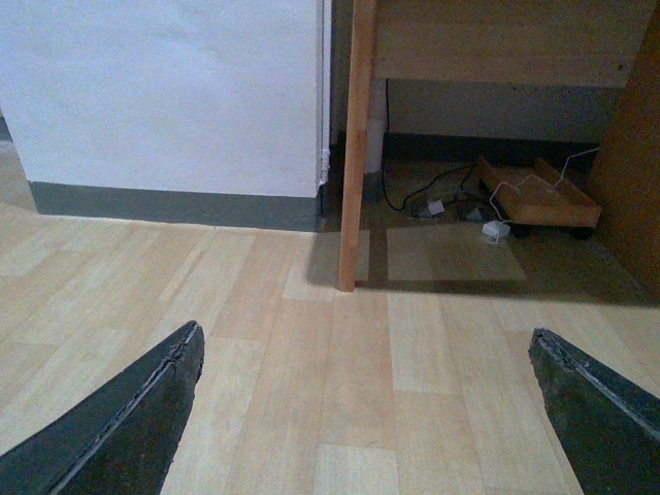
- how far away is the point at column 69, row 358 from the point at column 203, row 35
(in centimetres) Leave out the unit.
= 73.7
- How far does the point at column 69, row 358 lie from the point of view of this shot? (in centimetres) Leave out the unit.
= 76.7
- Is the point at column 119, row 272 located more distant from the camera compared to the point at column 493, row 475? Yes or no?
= Yes
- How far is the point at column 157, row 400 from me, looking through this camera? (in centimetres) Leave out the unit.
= 7.8
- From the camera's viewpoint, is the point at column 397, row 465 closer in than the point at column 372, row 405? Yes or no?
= Yes
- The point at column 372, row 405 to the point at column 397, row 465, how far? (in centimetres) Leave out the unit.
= 11.0
